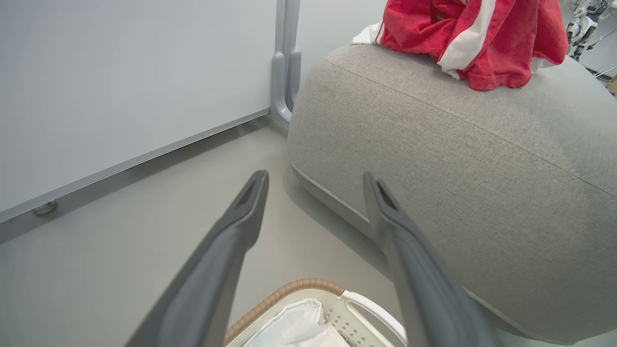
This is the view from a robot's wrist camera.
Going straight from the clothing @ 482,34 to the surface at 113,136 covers 611 millimetres.
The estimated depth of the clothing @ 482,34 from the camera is 271 millimetres.
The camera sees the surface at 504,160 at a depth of 264 millimetres.
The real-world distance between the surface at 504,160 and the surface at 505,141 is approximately 22 millimetres.
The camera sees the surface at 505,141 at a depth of 266 millimetres.
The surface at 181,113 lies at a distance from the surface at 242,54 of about 199 millimetres.
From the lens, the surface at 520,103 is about 290 millimetres away.
